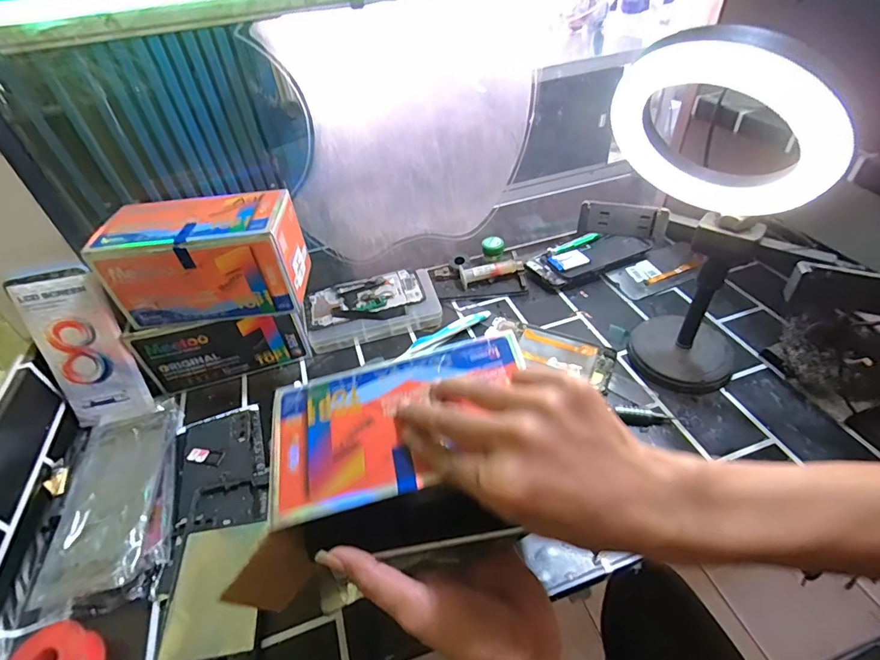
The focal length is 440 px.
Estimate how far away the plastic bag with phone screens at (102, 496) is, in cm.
41.4
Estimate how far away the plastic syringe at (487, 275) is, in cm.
61.9
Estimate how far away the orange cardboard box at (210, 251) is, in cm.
47.0
